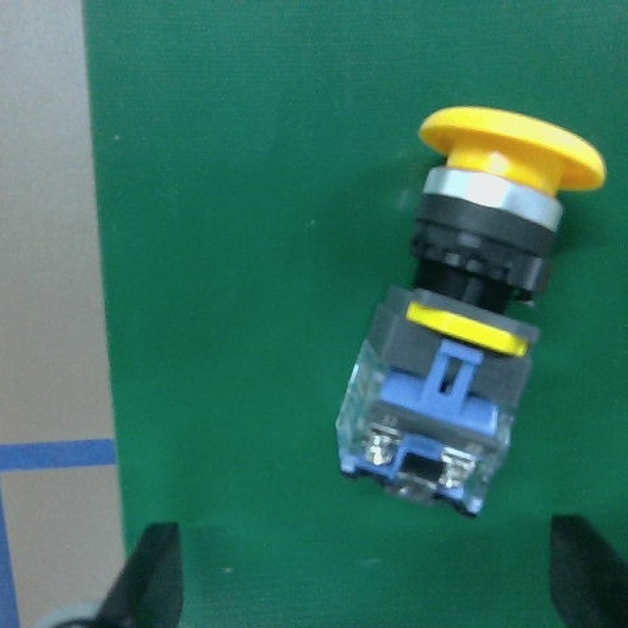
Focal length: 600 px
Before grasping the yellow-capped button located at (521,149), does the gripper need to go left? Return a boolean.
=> false
